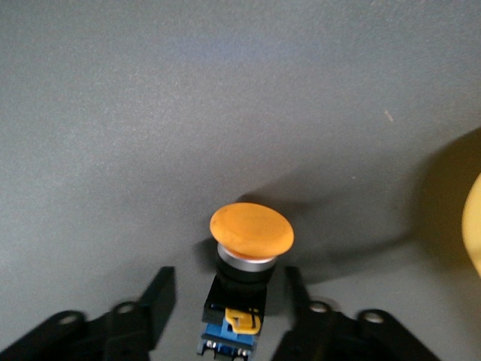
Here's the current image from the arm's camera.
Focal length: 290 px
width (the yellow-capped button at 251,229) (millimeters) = 37
